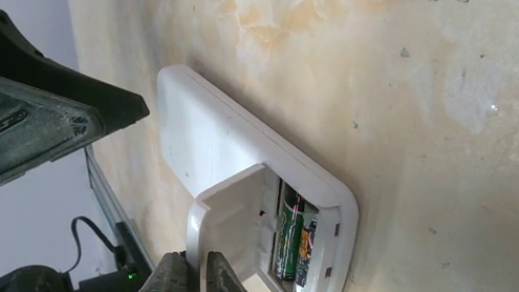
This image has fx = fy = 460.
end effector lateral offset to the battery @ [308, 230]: 4 cm to the right
